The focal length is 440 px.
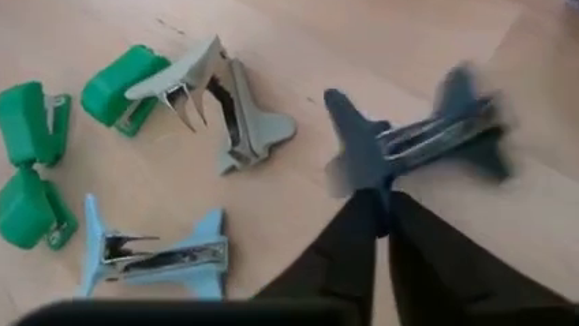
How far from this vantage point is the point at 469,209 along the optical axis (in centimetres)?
13.4

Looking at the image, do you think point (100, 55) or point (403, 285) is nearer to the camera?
point (403, 285)

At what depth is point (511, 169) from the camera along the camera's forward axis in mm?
131

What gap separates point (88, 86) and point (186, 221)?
0.238 ft

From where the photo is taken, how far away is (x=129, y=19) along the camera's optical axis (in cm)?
22.8

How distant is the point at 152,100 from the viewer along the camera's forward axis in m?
0.203

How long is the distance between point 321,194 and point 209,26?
0.098 m

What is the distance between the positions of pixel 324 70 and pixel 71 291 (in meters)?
0.139

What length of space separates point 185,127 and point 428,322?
14.3cm

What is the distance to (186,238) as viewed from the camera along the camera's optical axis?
0.179 m

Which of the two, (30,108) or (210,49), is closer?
(210,49)

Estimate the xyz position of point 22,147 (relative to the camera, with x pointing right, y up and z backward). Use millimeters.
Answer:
(-118, 7, -213)

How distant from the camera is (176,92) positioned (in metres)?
0.149

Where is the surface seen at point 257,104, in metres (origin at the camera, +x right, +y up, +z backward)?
(-0.012, 0.024, -0.180)

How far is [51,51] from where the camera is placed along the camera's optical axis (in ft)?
0.816

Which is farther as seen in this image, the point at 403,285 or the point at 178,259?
the point at 178,259

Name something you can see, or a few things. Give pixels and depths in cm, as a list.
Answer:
- dark blue stapler remover [417,138]: 13.5 cm
- grey stapler remover [227,107]: 17.1 cm

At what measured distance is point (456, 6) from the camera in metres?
0.152
